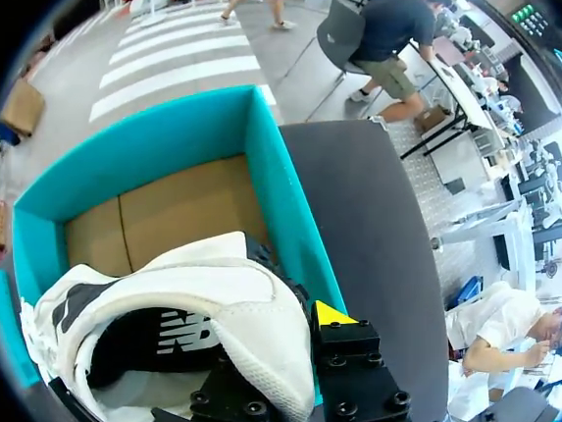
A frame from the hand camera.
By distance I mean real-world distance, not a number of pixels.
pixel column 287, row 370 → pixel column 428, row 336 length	451 mm
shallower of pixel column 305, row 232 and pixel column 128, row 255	Pixel column 305, row 232
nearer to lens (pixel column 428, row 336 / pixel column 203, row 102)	Pixel column 203, row 102
